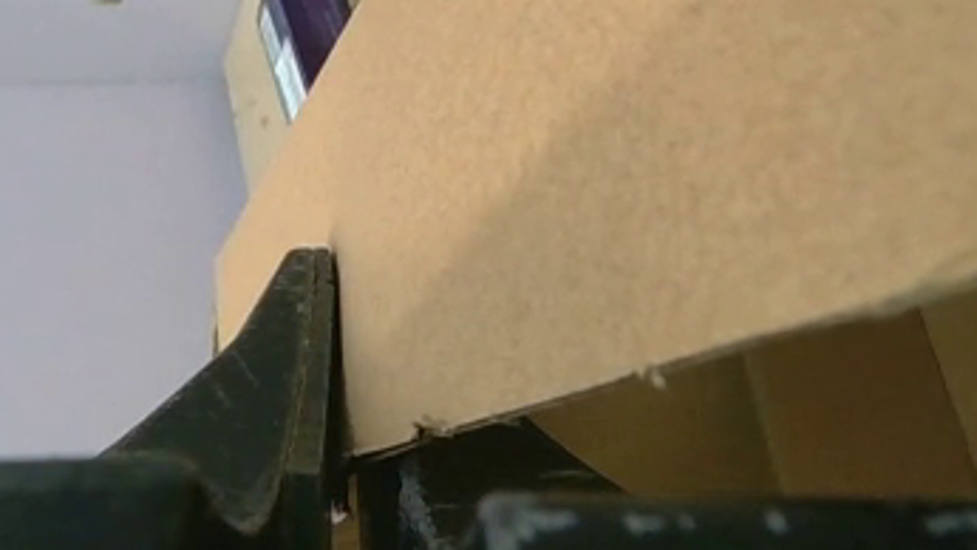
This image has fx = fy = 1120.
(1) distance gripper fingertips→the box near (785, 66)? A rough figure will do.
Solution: 9 cm
